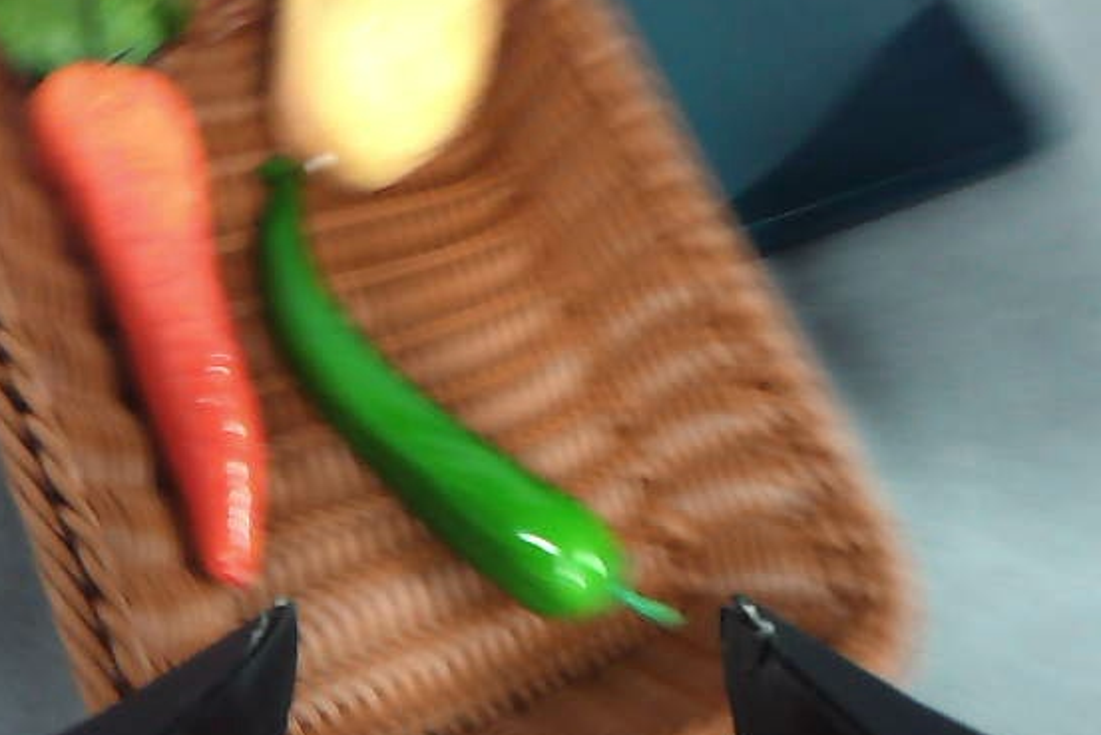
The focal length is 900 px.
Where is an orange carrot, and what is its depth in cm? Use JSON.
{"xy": [158, 307], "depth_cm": 23.3}
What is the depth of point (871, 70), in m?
0.38
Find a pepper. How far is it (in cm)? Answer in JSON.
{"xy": [439, 453], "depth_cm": 23.9}
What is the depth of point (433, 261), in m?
0.29
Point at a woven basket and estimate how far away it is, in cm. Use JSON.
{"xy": [695, 367], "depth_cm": 26.3}
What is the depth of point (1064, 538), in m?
0.33
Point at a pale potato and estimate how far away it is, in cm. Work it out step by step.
Location: (383, 58)
Edge pixels: (273, 79), (488, 79)
Apparent span = 488 - 273 = 215 px
Actual span ≈ 6.2 cm
Distance from the camera = focal length * actual span / apparent span = 900 * 6.2 / 215 = 26.0 cm
